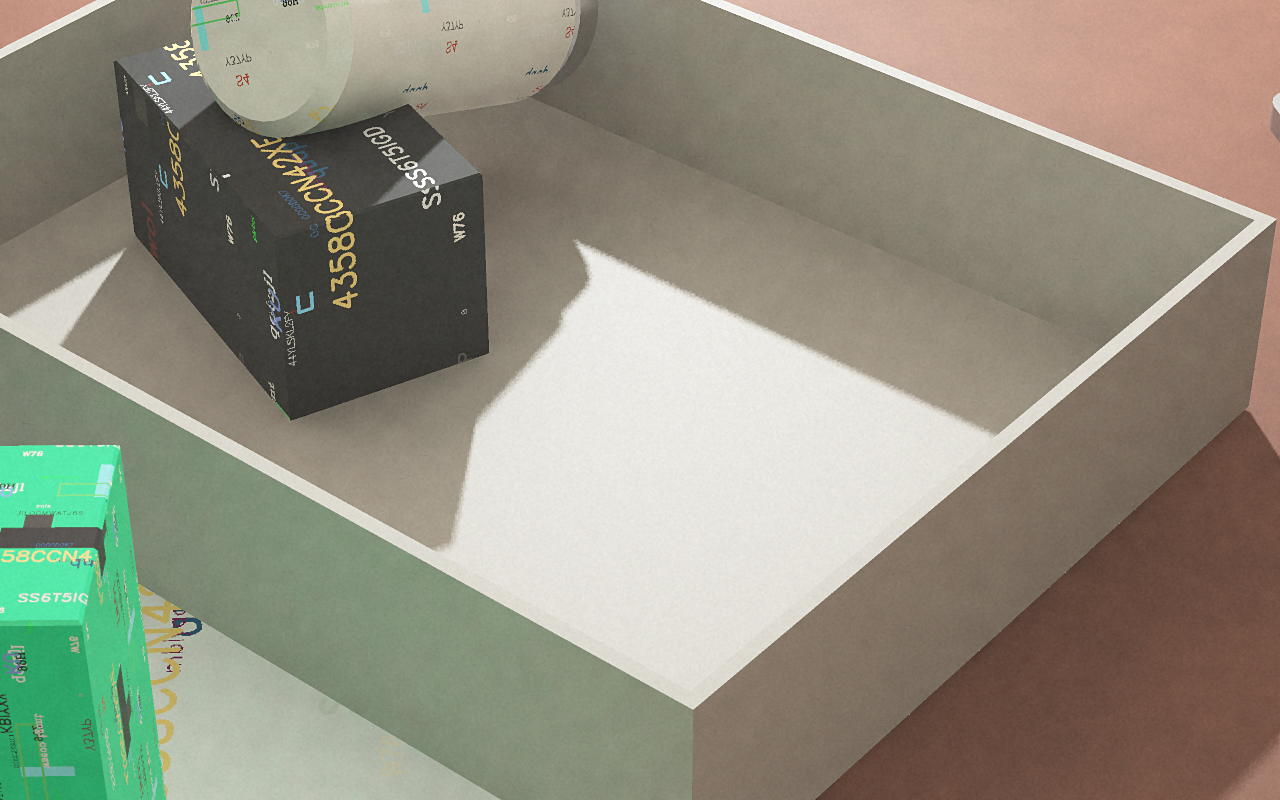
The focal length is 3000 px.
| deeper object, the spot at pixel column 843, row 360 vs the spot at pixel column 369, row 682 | The spot at pixel column 843, row 360. |
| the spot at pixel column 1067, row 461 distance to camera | 90.7 centimeters. |
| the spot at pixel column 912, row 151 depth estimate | 104.7 centimeters. |
